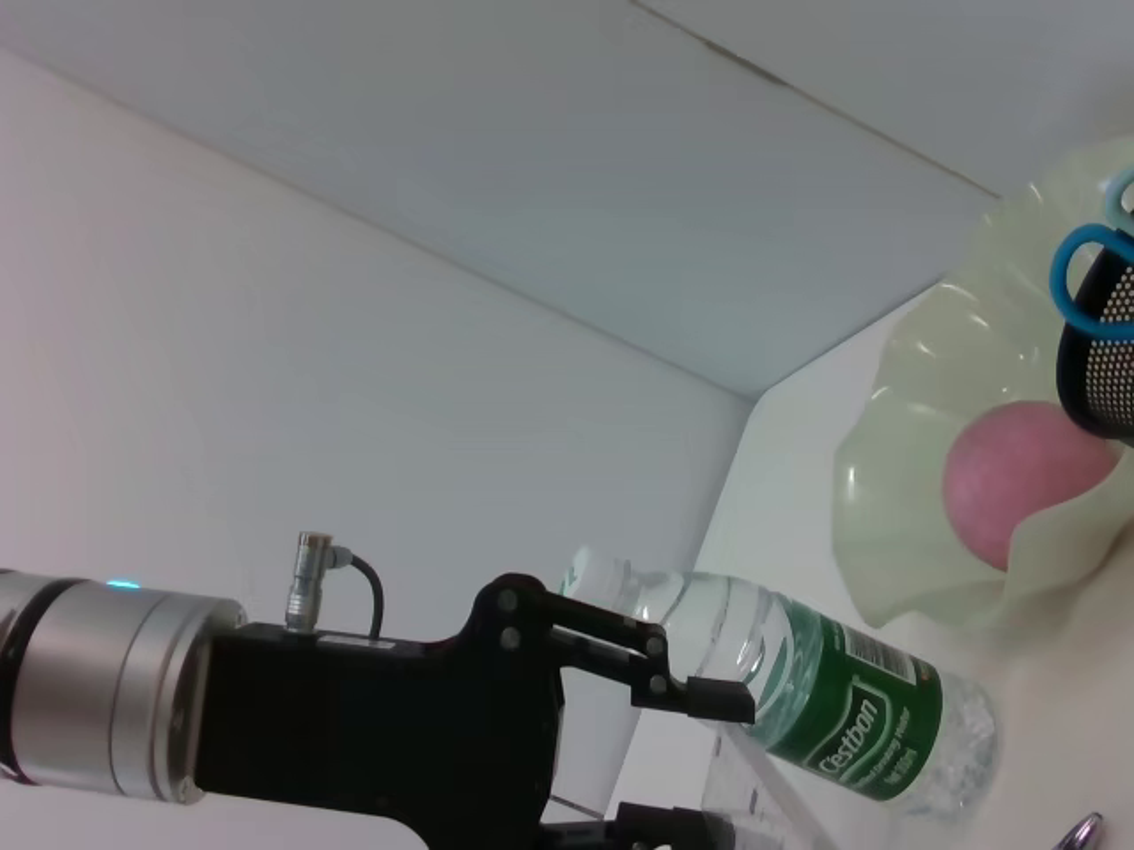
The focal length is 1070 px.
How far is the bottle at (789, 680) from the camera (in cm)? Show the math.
Physical size ≈ 17.9 cm
Edge pixels: (566, 577), (991, 773)
Apparent size = sqrt((991 - 566)^2 + (773 - 577)^2) = 468 px
Depth = focal length * physical size / apparent size = 1070 * 17.9 / 468 = 40.9 cm
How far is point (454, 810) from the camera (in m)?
0.26
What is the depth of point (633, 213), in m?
0.74
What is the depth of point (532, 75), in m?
0.64
